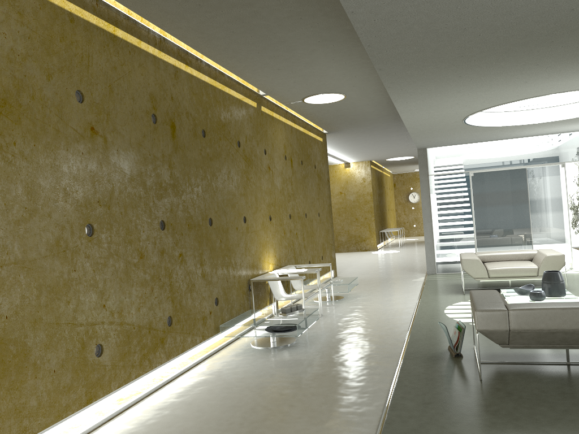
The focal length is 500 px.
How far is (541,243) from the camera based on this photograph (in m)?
10.1

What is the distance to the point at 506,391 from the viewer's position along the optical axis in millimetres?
3758

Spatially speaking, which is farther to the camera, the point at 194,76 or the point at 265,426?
the point at 194,76

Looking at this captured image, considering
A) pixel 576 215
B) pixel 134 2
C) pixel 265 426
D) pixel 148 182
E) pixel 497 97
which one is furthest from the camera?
pixel 576 215

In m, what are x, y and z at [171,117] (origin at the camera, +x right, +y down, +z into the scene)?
(-1.18, -0.99, 4.99)

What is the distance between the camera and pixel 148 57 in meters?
4.67

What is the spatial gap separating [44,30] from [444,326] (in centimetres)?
419

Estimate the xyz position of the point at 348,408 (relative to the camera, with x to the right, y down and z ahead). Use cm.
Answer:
(43, 140, 367)

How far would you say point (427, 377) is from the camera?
422 cm

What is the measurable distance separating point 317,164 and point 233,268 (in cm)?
497

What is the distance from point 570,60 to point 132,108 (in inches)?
160

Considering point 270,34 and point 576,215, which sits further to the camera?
point 576,215

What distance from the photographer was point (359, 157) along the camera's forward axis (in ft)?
55.7

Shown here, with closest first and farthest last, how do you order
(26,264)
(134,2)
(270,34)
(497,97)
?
(26,264), (134,2), (270,34), (497,97)

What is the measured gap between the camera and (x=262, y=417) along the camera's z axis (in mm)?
3623

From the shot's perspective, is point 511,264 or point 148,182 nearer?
point 148,182

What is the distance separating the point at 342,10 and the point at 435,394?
11.2 ft

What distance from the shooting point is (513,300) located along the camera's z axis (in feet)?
20.2

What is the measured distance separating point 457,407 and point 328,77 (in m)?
4.67

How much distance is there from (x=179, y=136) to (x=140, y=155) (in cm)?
77

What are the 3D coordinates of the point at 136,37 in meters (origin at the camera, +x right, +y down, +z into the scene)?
(-1.38, -1.61, 4.51)

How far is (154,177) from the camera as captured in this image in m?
4.61

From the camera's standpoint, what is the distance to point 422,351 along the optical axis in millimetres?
4976
